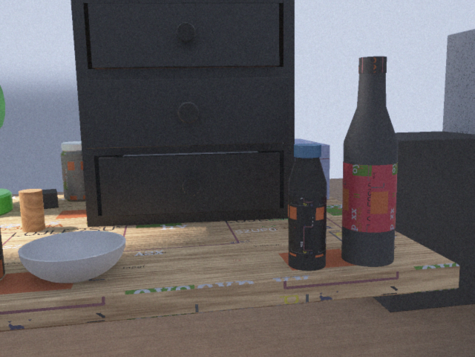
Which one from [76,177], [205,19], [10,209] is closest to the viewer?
[205,19]

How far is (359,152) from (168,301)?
257 mm

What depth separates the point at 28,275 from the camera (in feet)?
1.685

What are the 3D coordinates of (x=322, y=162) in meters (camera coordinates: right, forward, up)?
(0.159, 0.862, 0.030)

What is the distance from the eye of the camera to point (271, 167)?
0.713m

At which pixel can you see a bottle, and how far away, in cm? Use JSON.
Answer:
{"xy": [369, 172], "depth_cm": 50.3}

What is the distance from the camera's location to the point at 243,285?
1.581 ft

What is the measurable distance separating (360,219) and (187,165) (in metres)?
0.290

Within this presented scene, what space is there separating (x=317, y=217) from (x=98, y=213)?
0.368 meters

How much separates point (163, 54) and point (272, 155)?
0.723ft

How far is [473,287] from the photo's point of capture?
2.091 meters

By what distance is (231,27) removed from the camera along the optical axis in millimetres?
674

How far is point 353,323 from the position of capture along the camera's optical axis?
76.81 inches

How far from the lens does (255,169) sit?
2.332 feet

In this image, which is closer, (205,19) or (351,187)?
(351,187)

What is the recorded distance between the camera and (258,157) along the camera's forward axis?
0.708 m

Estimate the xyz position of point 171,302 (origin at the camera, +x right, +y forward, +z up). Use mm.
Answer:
(-67, 471, -126)
